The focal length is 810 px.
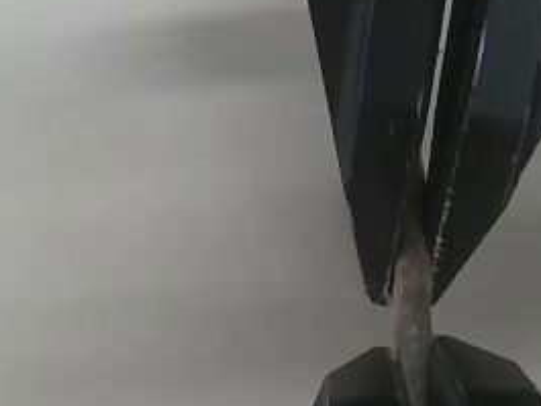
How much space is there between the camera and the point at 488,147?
94 millimetres

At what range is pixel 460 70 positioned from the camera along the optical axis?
0.094 meters

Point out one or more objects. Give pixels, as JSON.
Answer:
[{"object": "lace", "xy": [403, 329]}]

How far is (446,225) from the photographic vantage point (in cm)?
9.9

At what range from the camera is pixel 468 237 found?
10.0 centimetres

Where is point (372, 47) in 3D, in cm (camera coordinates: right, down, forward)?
(1.1, -1.7, 8.9)

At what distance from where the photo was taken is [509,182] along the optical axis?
9.7cm

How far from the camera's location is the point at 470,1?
0.303 ft

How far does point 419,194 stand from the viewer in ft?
0.332

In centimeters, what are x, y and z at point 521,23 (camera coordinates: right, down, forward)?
(2.8, -2.0, 9.0)

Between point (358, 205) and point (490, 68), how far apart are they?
0.022 metres

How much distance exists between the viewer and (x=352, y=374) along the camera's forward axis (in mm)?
80
